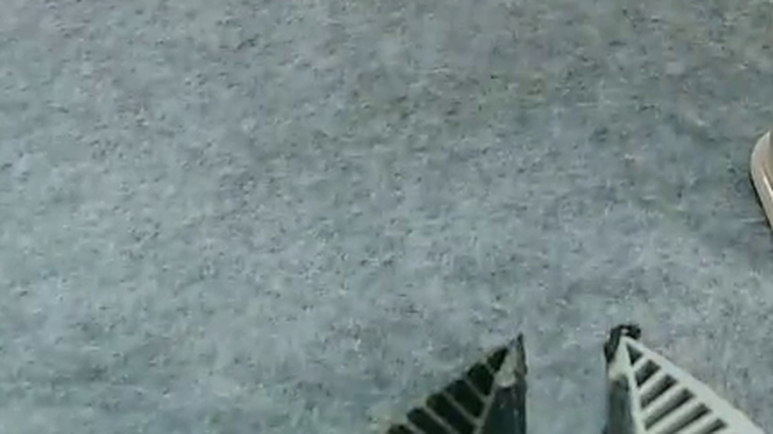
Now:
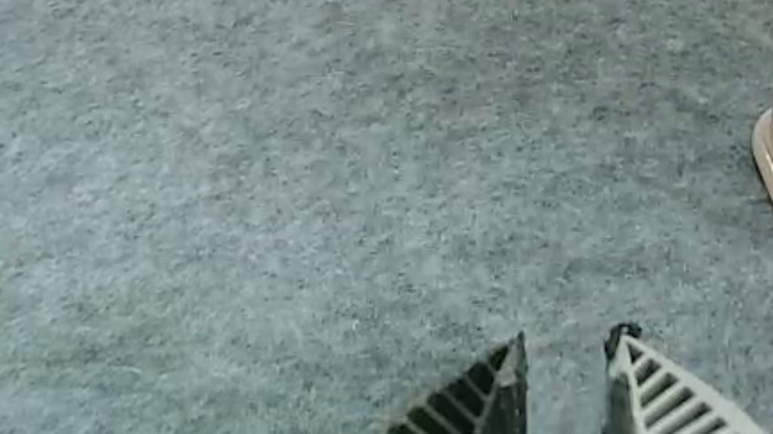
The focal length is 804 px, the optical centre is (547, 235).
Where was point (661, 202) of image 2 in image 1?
[660, 225]
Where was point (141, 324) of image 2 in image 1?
[146, 343]
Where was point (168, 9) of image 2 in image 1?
[174, 30]
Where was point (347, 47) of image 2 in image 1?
[350, 68]
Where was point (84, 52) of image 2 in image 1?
[91, 72]
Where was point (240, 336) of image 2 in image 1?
[243, 356]
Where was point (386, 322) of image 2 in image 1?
[388, 342]
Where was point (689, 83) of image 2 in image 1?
[689, 106]
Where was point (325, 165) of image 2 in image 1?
[329, 185]
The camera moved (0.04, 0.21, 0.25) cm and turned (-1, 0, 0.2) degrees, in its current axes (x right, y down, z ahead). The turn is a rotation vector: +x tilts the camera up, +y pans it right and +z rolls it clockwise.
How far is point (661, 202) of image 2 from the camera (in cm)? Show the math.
Match in image 1: (660, 225)
Lens distortion: small
Without the rotation = (660, 225) rotated by (1, 0, -0.2) degrees = (660, 211)
Parallax in y = 211 - 202 = 9 px, too small to triangulate
Depth ~ 22.5 cm
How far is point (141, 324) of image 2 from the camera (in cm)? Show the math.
Match in image 1: (146, 343)
Lens distortion: small
Without the rotation = (146, 343) rotated by (1, 0, -0.2) degrees = (147, 330)
Parallax in x = 147 - 141 = 6 px, too small to triangulate
Depth ~ 21.3 cm
